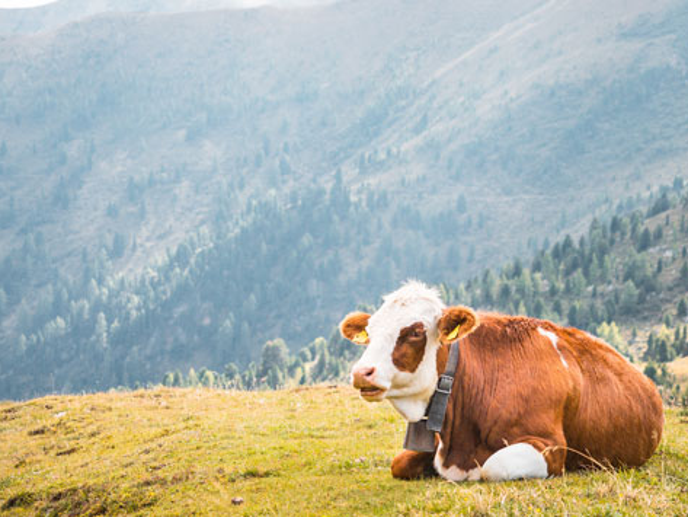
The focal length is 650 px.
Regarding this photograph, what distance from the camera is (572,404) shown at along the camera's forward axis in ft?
30.2

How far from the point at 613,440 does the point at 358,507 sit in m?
3.89

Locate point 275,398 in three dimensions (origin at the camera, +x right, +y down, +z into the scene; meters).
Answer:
(-2.41, 4.96, 23.17)

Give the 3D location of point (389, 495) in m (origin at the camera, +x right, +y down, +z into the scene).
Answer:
(0.61, 3.17, 8.69)

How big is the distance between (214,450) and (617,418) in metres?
8.50

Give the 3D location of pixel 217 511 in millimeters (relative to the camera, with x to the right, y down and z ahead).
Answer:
(-1843, 3705, 9587)

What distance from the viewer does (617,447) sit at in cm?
943

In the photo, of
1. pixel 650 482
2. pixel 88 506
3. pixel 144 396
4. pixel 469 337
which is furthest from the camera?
pixel 144 396

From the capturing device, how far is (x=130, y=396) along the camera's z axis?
25.0 m

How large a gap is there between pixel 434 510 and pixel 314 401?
14827 millimetres

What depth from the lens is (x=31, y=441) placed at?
1986 centimetres

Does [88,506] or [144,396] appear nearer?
[88,506]

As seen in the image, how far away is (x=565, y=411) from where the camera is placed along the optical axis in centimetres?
915

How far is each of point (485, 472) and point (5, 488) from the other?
1201 centimetres

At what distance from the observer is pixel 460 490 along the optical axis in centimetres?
771

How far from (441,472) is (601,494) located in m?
2.46

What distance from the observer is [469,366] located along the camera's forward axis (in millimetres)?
9366

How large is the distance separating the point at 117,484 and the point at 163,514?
9.46ft

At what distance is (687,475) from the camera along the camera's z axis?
28.6 feet

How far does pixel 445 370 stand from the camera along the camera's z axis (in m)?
9.14

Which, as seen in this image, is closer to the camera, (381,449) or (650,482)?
(650,482)

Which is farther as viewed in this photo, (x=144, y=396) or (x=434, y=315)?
(x=144, y=396)

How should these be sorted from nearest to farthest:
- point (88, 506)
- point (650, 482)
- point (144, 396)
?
point (650, 482) < point (88, 506) < point (144, 396)
